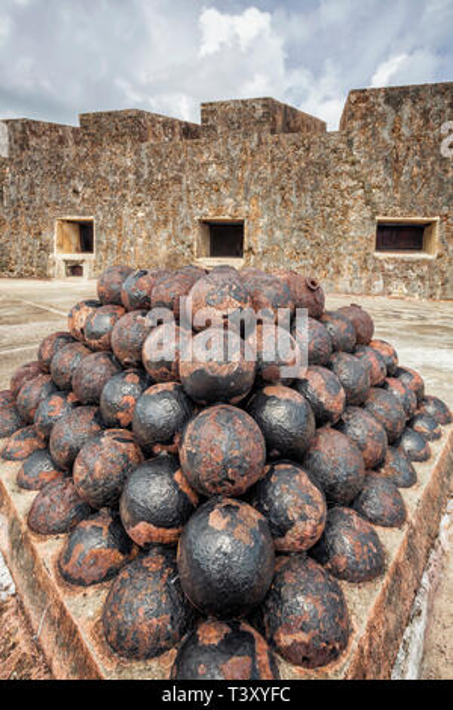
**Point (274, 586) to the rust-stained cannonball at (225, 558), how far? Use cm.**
15.7 centimetres

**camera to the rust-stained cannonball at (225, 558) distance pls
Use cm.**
96.3 centimetres

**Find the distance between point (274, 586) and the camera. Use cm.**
103.4 centimetres

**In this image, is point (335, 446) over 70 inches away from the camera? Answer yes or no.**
No

